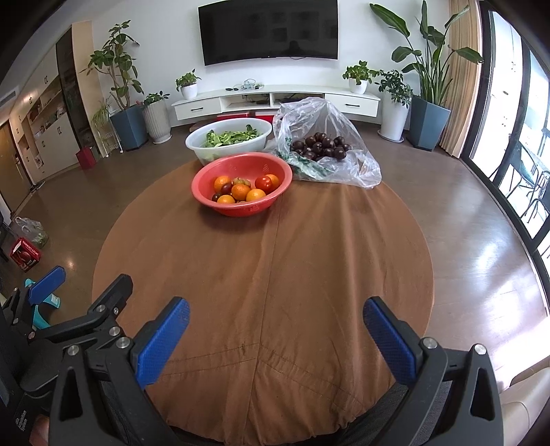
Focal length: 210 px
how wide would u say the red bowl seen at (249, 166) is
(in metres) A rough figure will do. 0.18 m
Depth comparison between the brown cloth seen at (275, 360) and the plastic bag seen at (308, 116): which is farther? The plastic bag
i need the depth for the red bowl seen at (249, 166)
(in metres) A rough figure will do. 0.46 m
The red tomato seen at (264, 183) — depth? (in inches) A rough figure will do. 15 in
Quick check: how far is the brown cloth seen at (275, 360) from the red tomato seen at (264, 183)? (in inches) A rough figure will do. 12 in
